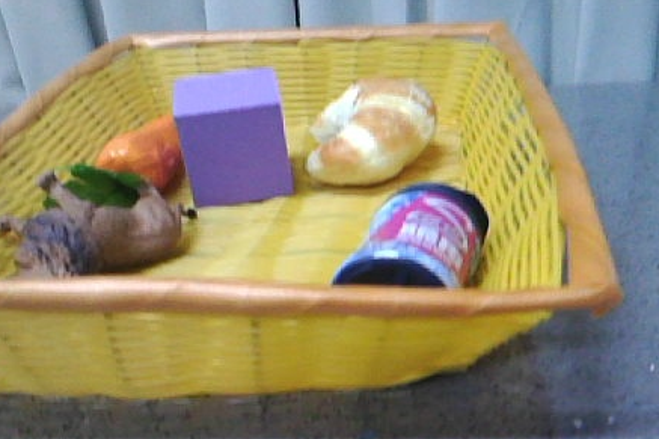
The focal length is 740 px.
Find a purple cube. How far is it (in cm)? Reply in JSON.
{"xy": [229, 116], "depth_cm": 41.3}
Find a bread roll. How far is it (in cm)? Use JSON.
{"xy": [377, 127], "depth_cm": 43.1}
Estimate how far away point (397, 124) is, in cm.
43.5
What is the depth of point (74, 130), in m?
0.46
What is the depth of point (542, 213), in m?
0.28
